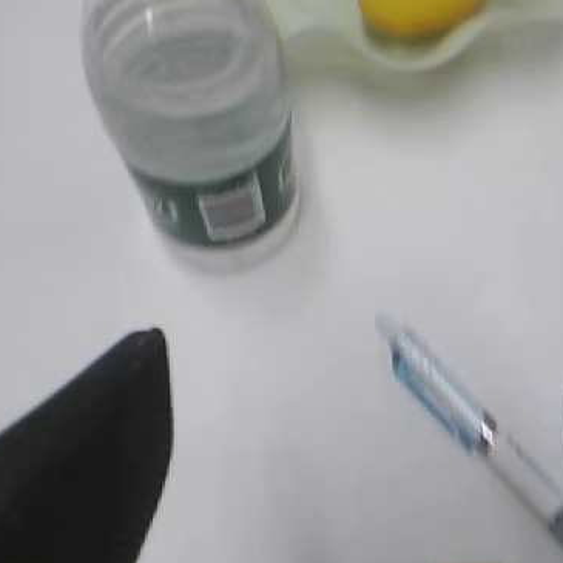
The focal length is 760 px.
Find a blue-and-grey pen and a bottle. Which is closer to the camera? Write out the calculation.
Blue-and-grey pen: at (417, 364), depth ~ 28.1 cm
Bottle: at (181, 39), depth ~ 20.8 cm
Compare the depths: 20.8 < 28.1
Closer: bottle
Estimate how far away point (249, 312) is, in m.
0.298
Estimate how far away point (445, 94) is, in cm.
35.2
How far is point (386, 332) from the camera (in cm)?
29.3
